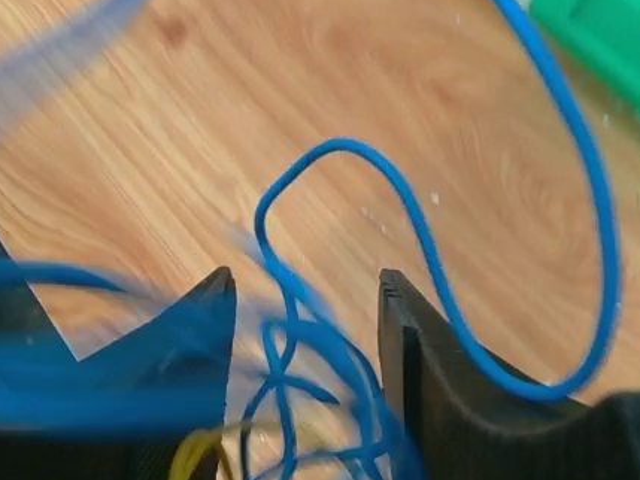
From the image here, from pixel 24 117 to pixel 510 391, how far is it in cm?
27.5

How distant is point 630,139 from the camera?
8.67 inches

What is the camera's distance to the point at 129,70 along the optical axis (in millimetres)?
285

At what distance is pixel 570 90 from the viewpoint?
0.230m

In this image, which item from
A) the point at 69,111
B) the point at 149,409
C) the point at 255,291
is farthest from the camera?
the point at 69,111

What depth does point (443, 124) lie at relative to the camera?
0.239 m

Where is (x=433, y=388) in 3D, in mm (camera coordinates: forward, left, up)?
(81, -14, -18)

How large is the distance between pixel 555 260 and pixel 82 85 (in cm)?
21.5

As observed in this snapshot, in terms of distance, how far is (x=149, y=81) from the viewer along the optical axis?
280 millimetres

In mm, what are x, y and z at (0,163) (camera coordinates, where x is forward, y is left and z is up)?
(287, 142, 35)

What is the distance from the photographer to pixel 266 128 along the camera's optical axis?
0.847 ft

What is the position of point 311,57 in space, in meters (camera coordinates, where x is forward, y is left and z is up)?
(0.263, 0.004, 0.076)

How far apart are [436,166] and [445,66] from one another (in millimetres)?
43

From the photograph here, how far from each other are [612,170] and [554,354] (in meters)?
0.067

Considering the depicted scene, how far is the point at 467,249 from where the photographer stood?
22.3cm

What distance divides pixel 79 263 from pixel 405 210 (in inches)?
5.21

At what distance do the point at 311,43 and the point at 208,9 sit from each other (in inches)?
2.16

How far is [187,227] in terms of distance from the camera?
25.3 centimetres

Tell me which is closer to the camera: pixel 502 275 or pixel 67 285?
pixel 502 275

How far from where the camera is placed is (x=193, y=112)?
0.269 meters

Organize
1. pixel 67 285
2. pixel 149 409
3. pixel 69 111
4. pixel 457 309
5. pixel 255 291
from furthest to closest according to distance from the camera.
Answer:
1. pixel 69 111
2. pixel 67 285
3. pixel 255 291
4. pixel 457 309
5. pixel 149 409

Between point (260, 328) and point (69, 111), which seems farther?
point (69, 111)

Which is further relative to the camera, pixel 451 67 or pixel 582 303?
pixel 451 67
